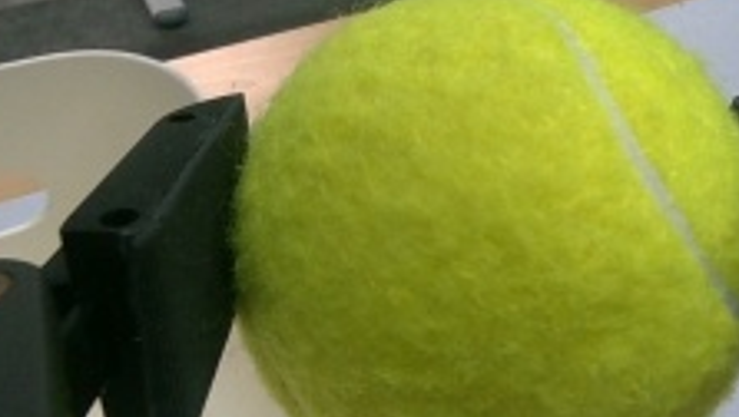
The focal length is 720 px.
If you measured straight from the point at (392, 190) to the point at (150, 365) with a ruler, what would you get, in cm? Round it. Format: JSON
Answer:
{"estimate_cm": 3}
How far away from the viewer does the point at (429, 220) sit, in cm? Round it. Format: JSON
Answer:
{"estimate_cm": 8}
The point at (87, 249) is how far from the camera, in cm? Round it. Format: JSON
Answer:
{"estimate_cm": 8}
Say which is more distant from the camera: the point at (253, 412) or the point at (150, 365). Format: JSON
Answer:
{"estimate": "point at (253, 412)"}
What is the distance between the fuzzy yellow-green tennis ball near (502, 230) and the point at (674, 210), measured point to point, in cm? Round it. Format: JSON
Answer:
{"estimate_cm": 2}
